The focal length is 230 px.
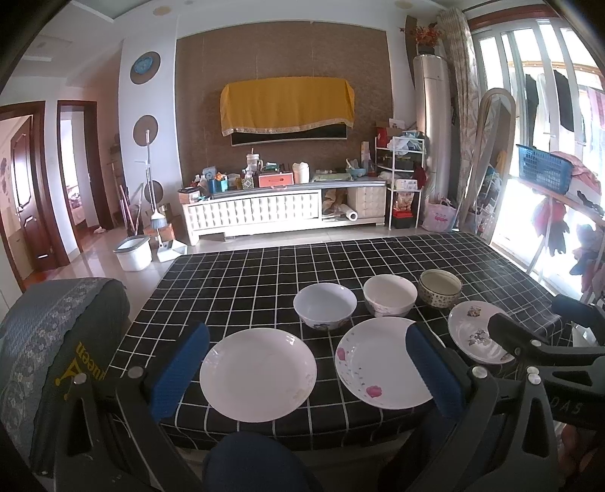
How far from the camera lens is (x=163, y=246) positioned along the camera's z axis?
158.0cm

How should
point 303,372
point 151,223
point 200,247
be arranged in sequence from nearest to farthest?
point 303,372 → point 151,223 → point 200,247

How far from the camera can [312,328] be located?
0.38 meters

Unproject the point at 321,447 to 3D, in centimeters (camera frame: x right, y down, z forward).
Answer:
(2.4, 29.1, 25.7)

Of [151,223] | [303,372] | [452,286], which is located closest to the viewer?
[303,372]

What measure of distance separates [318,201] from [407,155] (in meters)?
0.83

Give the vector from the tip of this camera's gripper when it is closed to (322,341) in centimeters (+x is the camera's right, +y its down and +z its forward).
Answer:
(2.9, 11.8, 25.2)

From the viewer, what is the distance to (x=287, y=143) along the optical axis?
1.82 metres

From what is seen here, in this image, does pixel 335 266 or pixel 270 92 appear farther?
pixel 270 92

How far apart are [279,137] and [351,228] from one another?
97.6cm

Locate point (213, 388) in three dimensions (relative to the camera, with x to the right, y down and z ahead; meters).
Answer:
(-0.131, 0.192, 0.271)

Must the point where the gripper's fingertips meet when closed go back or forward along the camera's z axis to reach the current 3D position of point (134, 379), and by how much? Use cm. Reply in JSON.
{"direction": "back", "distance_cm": 7.2}

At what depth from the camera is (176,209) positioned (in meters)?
1.91

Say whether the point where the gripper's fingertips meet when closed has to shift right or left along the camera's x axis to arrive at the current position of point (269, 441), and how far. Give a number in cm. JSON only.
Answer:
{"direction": "left", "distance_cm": 4.4}

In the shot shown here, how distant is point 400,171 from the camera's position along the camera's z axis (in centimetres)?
167.8

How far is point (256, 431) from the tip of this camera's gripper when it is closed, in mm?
230

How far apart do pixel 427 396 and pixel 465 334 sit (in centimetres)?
17.4

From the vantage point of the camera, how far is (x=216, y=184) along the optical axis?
1.60 metres

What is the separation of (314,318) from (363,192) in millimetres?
1605

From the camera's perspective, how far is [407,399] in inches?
9.94

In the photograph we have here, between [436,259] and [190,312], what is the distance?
26.32 inches

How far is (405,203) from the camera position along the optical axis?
1809mm

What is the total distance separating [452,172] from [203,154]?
226.8 centimetres

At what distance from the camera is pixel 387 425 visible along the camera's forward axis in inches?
9.80

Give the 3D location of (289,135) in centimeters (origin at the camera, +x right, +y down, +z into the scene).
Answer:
(-14.0, -97.8, 174.3)

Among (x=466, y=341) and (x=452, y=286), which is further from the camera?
(x=452, y=286)
